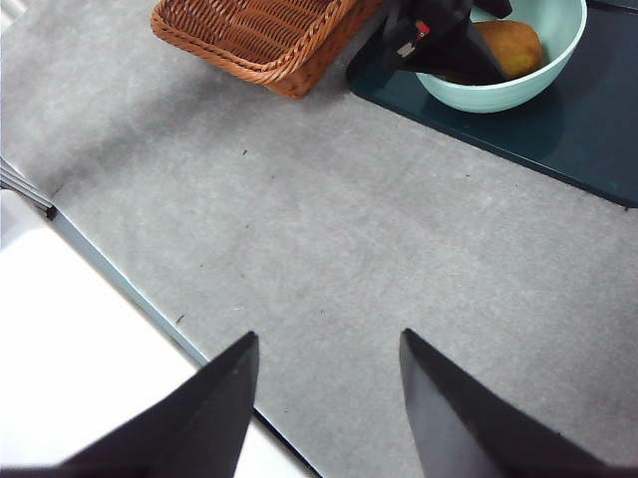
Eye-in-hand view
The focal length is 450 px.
**Question:** How far should the hand move laterally to line up with the dark tray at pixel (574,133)?
**Answer:** Laterally, the dark tray lies away from the gripper tips by 17.5 centimeters right.

**Question:** The teal bowl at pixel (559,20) — how much sideways and how much up or down to line up?
**Answer:** Centering the claw on the teal bowl means moving it 16.3 centimeters right and 10.0 centimeters up.

**Question:** By how much should the gripper move forward to bring its tips level with the teal bowl?
**Answer:** Along where the gripper points, the separation between its tips and the teal bowl is 24.7 centimeters.

**Question:** What's the forward offset of the dark tray from the fingertips along the tool axis?
**Answer:** For the fingertips to be even with the dark tray, the arm must advance 22.0 centimeters.

